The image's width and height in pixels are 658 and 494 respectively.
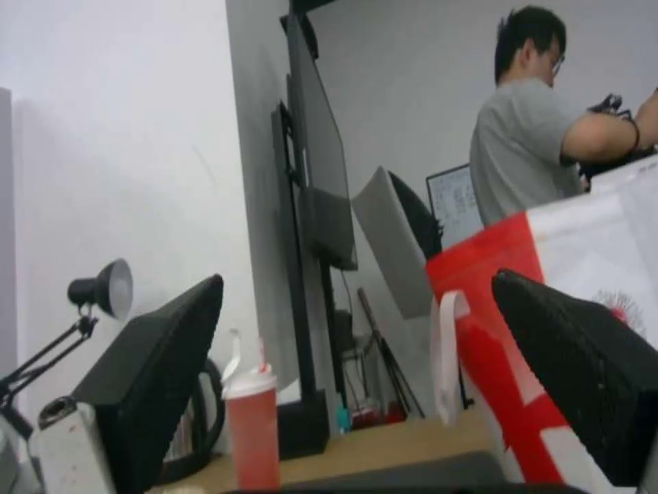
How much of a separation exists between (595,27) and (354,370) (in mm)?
2898

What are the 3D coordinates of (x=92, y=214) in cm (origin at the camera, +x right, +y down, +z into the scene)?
(-80.6, -8.7, 111.2)

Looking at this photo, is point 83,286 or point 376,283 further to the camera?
point 376,283

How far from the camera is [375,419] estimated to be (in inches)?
56.74

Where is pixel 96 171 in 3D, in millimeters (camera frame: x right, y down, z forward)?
(-803, -197, 1123)

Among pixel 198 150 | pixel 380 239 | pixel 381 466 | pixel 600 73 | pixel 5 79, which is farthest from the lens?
pixel 600 73

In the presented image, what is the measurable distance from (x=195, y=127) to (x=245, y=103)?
17.6cm

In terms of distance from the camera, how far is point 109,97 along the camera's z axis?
1.137 m

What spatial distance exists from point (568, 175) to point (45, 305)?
68.80 inches

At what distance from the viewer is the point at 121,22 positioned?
45.39 inches

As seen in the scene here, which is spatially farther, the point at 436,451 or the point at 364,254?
the point at 364,254

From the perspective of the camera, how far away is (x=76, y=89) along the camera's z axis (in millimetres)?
1166

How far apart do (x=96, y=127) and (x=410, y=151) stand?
247.1 cm

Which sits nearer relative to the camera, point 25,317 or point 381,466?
point 381,466

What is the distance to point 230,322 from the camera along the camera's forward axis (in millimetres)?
986

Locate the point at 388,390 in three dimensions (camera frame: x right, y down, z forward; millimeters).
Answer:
(578, 1055, 3299)

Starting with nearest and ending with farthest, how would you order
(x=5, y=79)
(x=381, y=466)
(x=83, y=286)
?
(x=381, y=466) < (x=83, y=286) < (x=5, y=79)

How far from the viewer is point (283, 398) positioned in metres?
0.877

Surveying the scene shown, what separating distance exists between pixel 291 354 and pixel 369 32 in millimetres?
2800

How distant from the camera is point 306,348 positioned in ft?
3.479

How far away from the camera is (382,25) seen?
10.411ft

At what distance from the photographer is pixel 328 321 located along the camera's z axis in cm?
157.9

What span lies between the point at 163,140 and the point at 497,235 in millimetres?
1062
